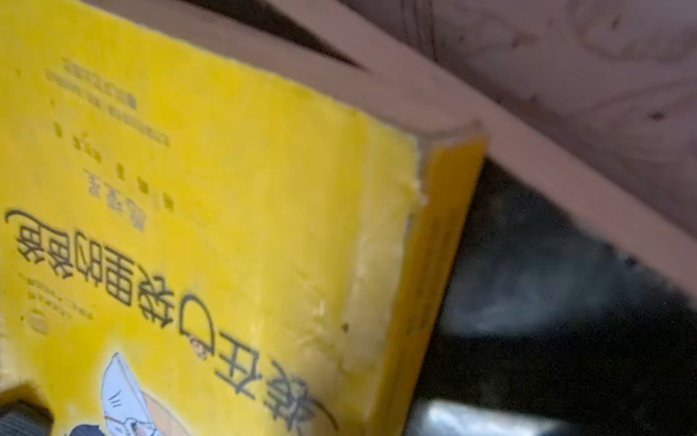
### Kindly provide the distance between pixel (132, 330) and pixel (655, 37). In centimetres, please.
Approximately 12.4 cm.

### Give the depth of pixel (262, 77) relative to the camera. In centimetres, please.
About 7.6 cm from the camera.

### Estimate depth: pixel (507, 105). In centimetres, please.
Pixel (507, 105) sits about 9.2 cm away.

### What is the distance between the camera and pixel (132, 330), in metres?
0.126 m from the camera.

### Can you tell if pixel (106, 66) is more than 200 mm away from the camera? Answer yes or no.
No.

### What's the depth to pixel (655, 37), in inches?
Its depth is about 2.9 in.

